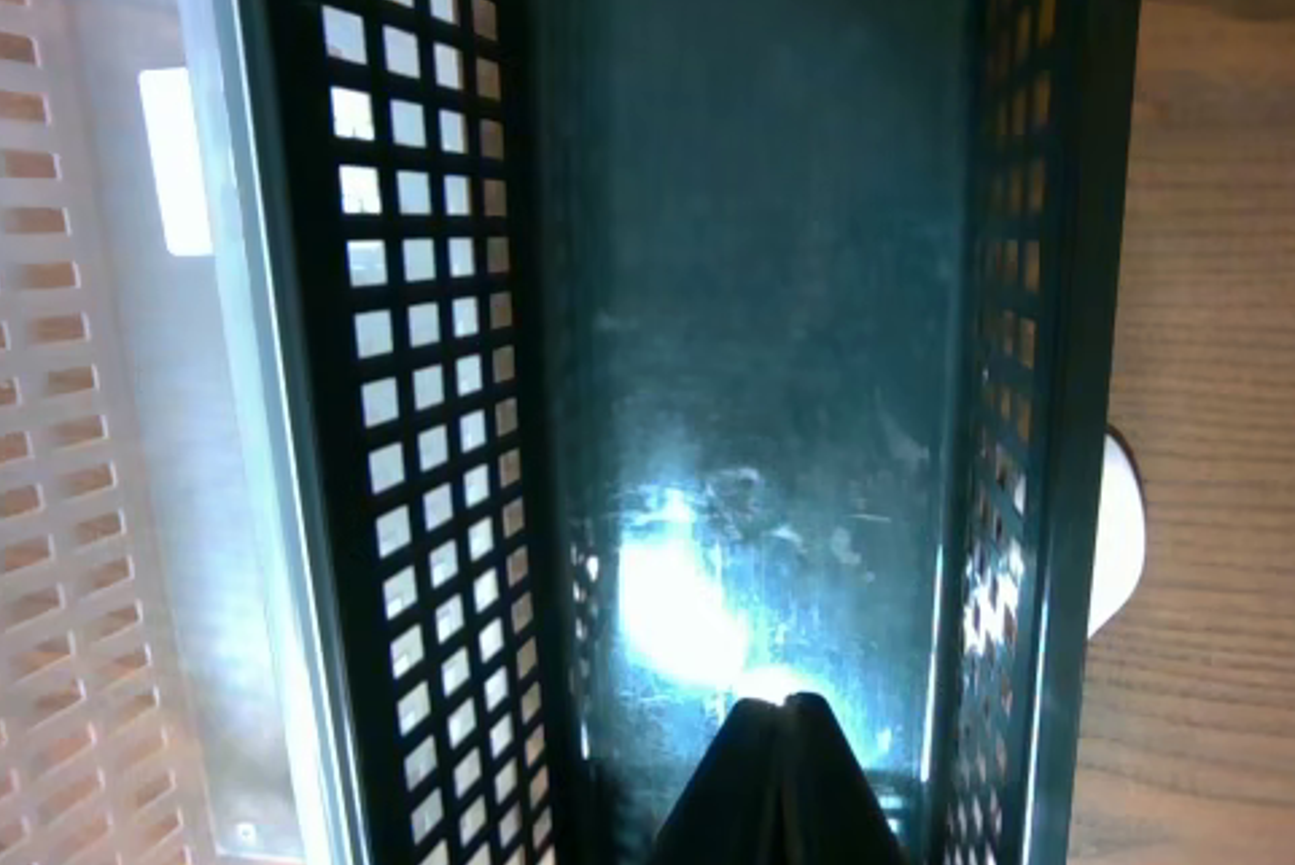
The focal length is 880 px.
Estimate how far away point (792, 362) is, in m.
0.208
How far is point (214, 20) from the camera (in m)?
0.123
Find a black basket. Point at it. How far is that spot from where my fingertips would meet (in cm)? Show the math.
Where the fingertips would meet: at (771, 765), depth ≈ 9.5 cm
Black basket: at (693, 262), depth ≈ 20.6 cm
Ahead = object depth - fingertip depth = 20.6 - 9.5 = 11.1 cm
Right of the fingertips ≈ -1.9 cm
Down from the fingertips ≈ -7.7 cm
Distance = √(ahead² + right² + down²) = √(11.1² + (-1.9)² + (-7.7)²) = 13.6 cm
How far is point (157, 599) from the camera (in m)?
0.257
